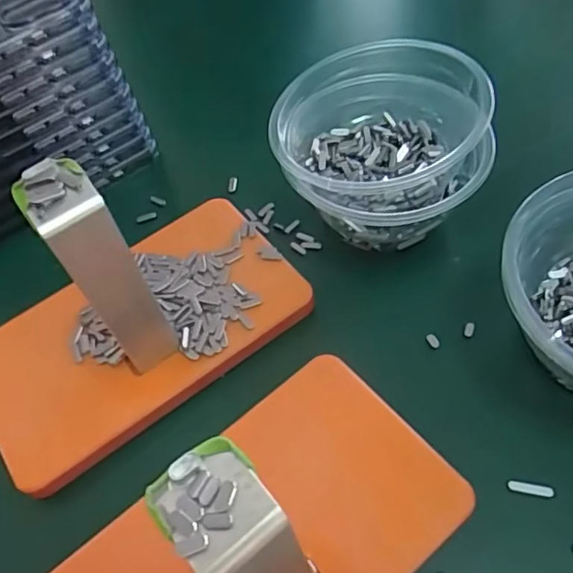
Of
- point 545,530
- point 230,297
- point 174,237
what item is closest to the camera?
point 545,530

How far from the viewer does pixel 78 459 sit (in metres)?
0.283

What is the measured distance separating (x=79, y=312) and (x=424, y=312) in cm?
18.9

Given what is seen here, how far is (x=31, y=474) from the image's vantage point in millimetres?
278

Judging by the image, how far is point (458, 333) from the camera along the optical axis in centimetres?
31.0

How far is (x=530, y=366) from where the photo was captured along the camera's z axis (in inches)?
11.59

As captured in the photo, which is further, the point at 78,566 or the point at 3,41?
the point at 3,41

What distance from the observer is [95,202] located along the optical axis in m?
0.218

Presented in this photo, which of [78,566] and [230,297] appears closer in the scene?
[78,566]

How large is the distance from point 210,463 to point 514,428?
0.179 m

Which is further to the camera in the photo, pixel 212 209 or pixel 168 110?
pixel 168 110

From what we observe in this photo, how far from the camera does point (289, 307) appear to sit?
1.031 feet

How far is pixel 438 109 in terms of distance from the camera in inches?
13.17

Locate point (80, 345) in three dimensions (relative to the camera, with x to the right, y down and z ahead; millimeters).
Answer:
(-110, 32, 315)

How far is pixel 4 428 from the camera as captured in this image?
0.294 metres

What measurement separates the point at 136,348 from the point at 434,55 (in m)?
0.225

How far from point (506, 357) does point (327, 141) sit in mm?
157

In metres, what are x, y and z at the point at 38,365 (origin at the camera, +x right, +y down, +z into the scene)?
(-0.132, 0.042, 0.314)

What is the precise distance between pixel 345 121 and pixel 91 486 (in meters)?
0.246

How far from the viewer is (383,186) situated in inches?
12.44

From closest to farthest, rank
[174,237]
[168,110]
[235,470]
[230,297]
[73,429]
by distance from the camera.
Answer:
[235,470], [73,429], [230,297], [174,237], [168,110]

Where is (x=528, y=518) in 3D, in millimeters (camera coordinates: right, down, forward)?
(105, 100, 256)

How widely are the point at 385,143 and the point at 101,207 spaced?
7.22 inches
